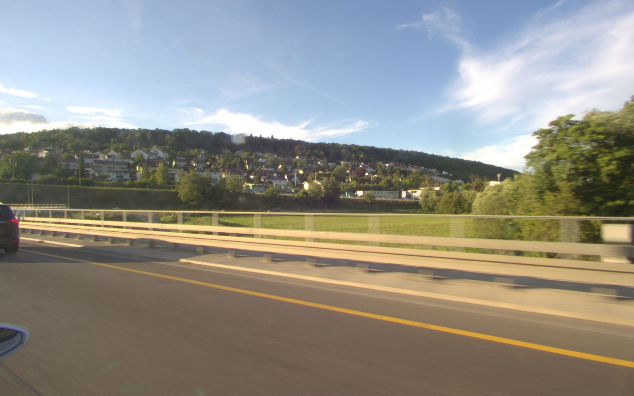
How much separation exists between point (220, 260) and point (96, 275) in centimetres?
278

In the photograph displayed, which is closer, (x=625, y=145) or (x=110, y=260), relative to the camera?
(x=110, y=260)

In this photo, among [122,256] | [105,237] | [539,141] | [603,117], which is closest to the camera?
[122,256]

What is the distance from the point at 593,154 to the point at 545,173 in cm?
509

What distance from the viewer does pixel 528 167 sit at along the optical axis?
40.4 metres

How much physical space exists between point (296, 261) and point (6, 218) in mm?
8607

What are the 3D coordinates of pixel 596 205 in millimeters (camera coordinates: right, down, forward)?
(27374, 168, 31777)

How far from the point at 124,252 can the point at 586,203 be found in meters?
41.1

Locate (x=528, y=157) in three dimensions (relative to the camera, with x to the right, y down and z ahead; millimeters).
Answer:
(24949, -5259, 38388)

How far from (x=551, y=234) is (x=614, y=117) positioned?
15020mm

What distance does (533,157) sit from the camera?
124 feet

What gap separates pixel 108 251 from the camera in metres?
10.9

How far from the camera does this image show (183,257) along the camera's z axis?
9283 mm

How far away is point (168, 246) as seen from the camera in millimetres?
11246

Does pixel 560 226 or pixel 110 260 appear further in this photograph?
pixel 560 226

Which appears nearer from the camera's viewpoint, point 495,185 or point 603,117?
point 603,117

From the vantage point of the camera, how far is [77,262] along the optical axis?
8773 millimetres

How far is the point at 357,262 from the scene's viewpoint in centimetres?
799

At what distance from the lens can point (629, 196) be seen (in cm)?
3220

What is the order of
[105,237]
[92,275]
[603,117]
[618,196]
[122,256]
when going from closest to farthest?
1. [92,275]
2. [122,256]
3. [105,237]
4. [618,196]
5. [603,117]

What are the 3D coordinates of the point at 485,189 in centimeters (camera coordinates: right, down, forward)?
(2372, -195, 4575)

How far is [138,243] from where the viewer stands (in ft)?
40.2

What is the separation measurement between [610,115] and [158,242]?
1754 inches
